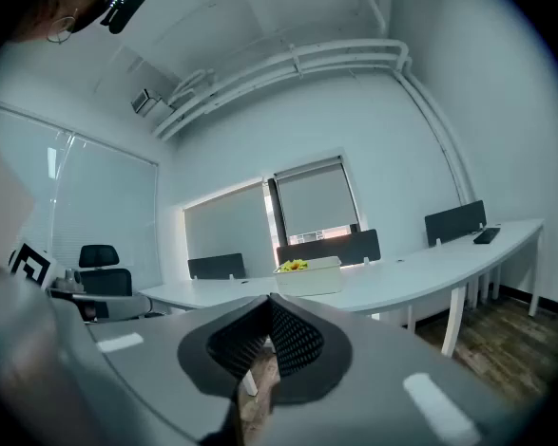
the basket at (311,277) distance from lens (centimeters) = 66.9
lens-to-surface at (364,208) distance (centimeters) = 106.8
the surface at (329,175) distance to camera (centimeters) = 135.6
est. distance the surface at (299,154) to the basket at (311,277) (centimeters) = 109.5
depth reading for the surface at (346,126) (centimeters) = 115.6
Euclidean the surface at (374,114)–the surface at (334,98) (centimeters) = 45.3
